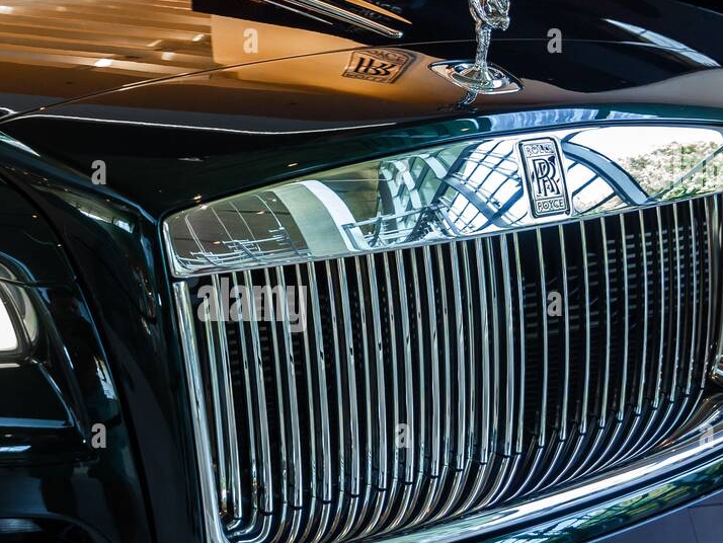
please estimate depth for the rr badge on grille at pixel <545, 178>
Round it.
5 ft or so.

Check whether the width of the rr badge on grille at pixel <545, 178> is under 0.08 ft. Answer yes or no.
no

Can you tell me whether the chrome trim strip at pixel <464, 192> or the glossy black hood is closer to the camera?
Going with the chrome trim strip.

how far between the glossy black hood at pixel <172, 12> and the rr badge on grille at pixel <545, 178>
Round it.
Best guess: 2 ft.

